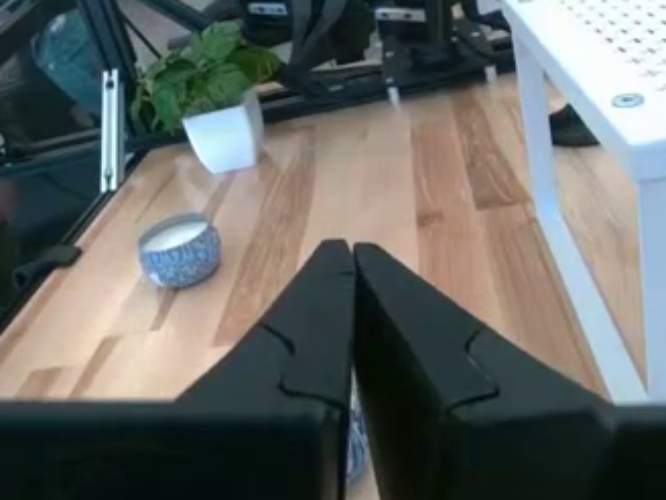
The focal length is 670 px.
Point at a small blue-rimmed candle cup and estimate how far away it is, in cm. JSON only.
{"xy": [181, 242], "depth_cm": 47.8}
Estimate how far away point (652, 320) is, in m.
0.210
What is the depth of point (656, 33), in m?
0.262
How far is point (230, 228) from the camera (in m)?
0.555
